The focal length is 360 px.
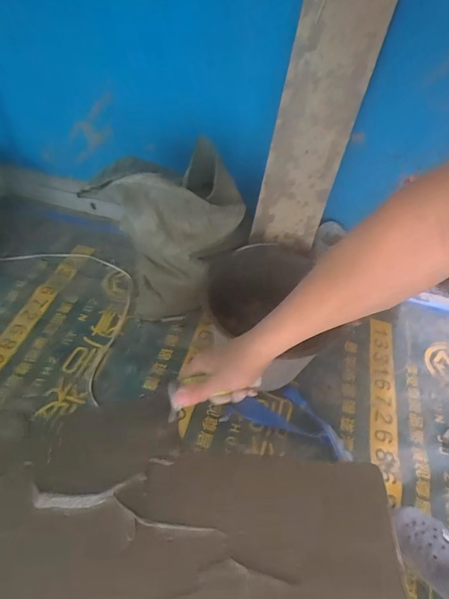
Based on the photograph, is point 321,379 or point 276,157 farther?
point 321,379

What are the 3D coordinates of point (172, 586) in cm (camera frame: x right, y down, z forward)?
(-5.4, 29.9, 36.9)

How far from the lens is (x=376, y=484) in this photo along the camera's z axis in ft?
1.451

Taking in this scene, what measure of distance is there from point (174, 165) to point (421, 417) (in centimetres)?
111.3

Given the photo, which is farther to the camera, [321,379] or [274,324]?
[321,379]

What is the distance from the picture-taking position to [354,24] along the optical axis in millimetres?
690

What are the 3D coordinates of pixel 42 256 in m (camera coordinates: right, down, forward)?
(-0.553, -0.132, 1.081)

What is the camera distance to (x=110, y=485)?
1.369 ft

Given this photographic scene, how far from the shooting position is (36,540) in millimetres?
437

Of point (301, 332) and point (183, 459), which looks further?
point (183, 459)

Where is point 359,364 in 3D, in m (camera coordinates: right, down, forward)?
(0.378, 0.183, 0.995)

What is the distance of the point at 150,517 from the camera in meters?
0.404

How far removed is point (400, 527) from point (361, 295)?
60.4 cm

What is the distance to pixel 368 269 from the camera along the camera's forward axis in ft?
1.088

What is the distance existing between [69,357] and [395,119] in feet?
3.209

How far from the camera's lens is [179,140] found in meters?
1.179

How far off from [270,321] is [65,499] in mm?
309

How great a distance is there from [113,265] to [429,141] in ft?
3.019

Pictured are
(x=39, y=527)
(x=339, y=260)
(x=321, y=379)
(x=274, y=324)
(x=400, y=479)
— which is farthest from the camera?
(x=321, y=379)

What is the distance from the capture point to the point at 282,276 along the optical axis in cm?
88.7

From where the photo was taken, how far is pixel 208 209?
0.758 metres

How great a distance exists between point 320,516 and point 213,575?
137mm

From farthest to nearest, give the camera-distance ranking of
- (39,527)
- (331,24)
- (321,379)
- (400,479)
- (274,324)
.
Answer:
1. (321,379)
2. (400,479)
3. (331,24)
4. (39,527)
5. (274,324)
